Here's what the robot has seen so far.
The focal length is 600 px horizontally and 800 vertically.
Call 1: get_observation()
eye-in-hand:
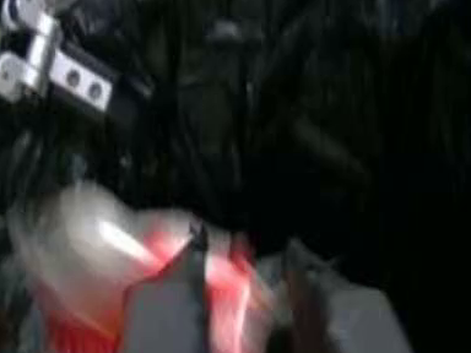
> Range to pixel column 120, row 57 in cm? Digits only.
29.6
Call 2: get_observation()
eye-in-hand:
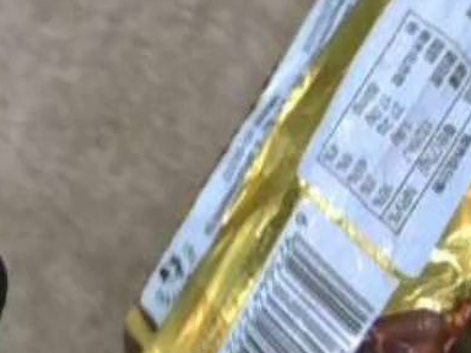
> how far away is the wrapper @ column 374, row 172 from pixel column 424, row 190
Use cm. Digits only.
1.1
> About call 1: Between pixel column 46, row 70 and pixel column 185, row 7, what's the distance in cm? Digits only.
7.3
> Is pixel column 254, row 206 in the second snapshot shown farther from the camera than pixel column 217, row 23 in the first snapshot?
no
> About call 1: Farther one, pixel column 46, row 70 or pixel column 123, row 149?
pixel column 123, row 149
